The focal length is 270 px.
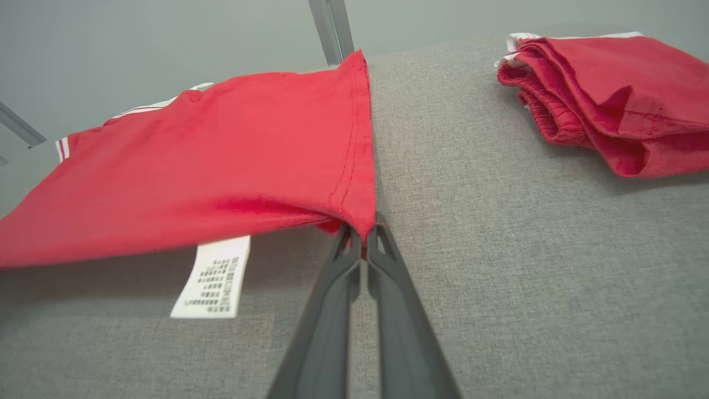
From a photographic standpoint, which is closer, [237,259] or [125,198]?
[237,259]

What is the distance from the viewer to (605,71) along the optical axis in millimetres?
172

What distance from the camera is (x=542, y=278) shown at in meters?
0.144

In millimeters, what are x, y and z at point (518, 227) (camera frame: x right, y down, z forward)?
(99, 18, 163)

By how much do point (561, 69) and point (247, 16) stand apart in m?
0.562

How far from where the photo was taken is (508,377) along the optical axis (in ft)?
0.407

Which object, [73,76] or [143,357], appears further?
[73,76]

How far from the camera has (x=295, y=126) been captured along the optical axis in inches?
8.86

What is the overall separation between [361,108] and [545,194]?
148 mm

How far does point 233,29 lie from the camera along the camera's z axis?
0.544 m

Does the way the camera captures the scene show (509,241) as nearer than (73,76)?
Yes

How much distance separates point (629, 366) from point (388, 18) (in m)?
0.604

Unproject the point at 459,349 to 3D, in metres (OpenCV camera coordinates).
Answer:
(0.053, 0.075, 0.134)

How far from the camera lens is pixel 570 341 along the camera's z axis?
0.415 feet

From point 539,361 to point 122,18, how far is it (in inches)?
30.91

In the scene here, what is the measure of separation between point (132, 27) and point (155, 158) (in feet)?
1.652

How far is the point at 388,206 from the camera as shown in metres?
0.188

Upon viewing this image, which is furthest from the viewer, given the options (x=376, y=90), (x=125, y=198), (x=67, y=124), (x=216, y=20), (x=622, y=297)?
(x=67, y=124)

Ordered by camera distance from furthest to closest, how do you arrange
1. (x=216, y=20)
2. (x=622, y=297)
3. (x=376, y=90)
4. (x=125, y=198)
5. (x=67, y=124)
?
1. (x=67, y=124)
2. (x=216, y=20)
3. (x=376, y=90)
4. (x=125, y=198)
5. (x=622, y=297)

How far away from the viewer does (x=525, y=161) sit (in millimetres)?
191

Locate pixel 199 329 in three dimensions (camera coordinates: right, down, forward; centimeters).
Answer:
(-9.5, 8.1, 16.5)

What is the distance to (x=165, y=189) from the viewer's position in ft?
0.661

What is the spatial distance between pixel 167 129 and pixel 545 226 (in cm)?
32.0
